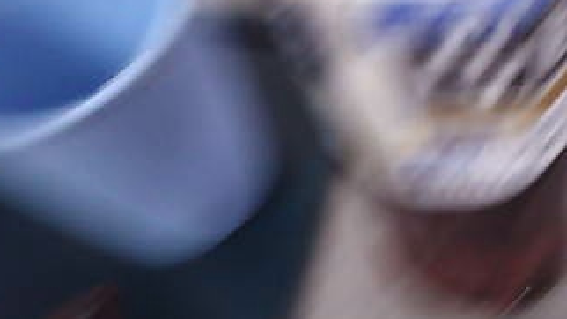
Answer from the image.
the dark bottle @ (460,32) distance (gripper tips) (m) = 0.044
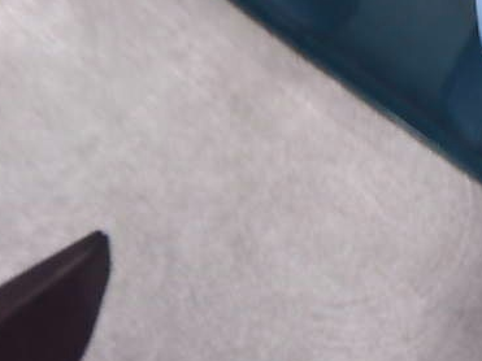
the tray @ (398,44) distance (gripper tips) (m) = 0.200
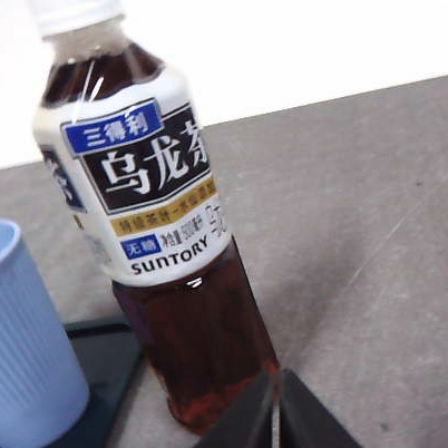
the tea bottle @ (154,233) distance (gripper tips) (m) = 0.094
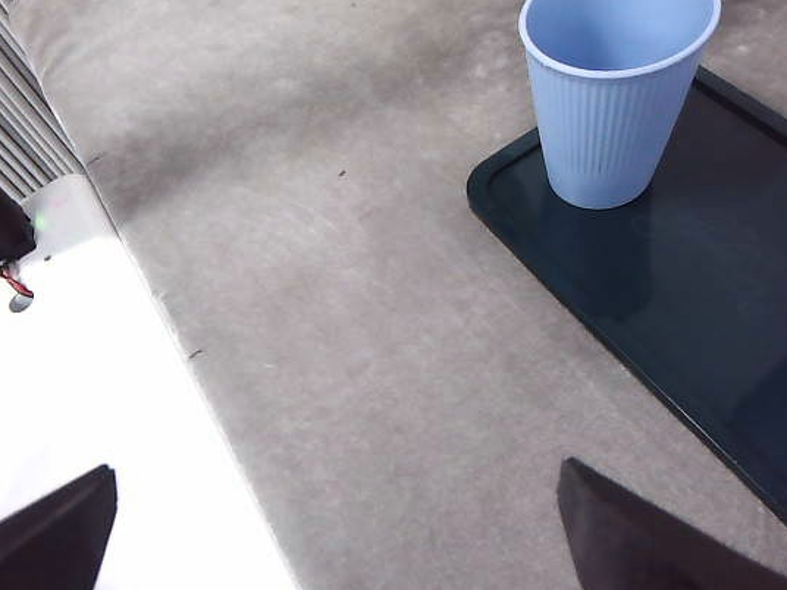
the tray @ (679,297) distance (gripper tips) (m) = 0.280
